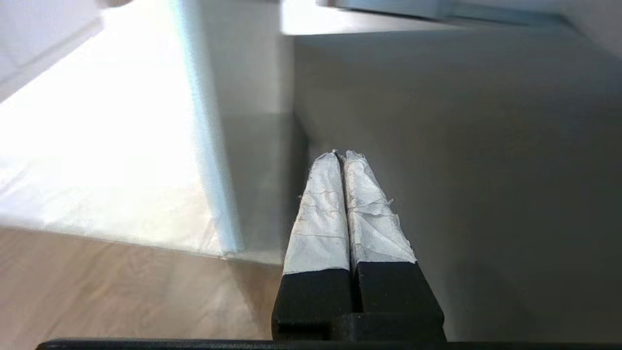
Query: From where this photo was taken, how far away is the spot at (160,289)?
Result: 74.7 cm.
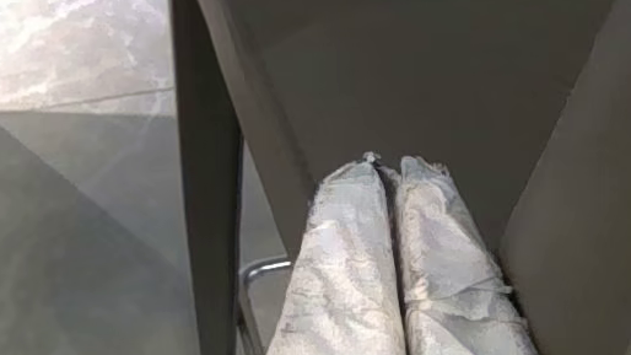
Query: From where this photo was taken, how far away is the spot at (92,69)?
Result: 118.8 cm.
